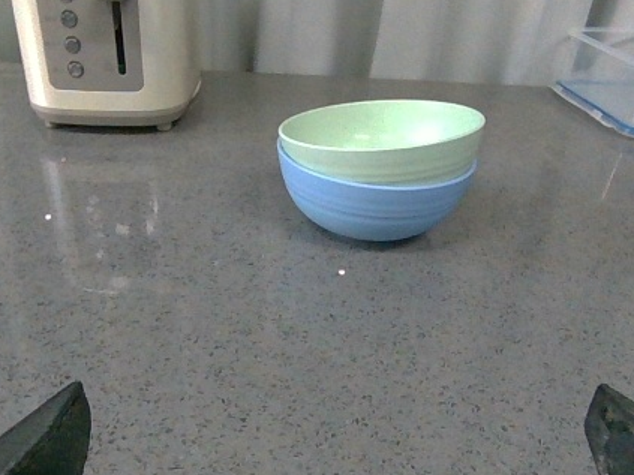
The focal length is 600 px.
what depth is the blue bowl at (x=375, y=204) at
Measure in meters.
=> about 0.366 m
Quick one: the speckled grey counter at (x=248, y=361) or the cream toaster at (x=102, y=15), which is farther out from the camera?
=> the cream toaster
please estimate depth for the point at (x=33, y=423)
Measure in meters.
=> about 0.081 m
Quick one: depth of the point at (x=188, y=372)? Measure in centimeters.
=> about 28.7 cm
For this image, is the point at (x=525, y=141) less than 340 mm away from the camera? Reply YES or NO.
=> NO
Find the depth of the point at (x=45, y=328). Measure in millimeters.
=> about 308 mm
